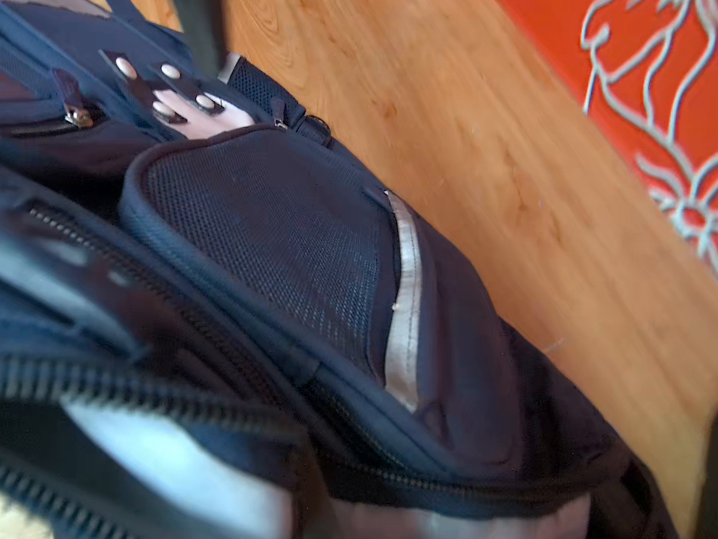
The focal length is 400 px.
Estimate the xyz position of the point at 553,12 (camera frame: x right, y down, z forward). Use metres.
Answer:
(0.247, -0.315, 0.558)

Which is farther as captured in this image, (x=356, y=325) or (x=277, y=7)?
(x=277, y=7)

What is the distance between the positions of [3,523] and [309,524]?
0.259 metres

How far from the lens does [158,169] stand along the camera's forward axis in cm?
11.7

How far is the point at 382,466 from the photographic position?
0.107 meters

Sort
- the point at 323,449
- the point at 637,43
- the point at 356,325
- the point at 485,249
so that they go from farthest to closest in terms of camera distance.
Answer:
1. the point at 637,43
2. the point at 485,249
3. the point at 356,325
4. the point at 323,449

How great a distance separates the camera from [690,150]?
0.487 m

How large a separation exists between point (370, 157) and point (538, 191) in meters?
0.176

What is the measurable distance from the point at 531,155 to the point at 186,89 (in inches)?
14.67

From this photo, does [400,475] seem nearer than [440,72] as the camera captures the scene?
Yes

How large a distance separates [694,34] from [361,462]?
54.6 centimetres

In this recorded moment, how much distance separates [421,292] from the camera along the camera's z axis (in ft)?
0.547

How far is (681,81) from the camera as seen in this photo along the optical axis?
0.476 metres

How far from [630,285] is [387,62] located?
1.044ft

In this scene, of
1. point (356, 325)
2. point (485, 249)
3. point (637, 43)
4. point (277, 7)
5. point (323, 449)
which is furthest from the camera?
point (637, 43)

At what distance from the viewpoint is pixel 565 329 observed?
1.273 ft

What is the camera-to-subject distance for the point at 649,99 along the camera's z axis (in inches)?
19.79

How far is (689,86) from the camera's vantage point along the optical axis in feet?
1.546

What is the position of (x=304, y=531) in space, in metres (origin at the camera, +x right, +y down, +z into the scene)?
(-0.010, 0.039, 0.069)

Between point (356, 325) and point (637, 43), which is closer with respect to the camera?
point (356, 325)

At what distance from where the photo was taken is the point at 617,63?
51.6 cm

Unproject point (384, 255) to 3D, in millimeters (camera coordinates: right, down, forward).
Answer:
(9, -6, 179)

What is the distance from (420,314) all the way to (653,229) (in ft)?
1.381
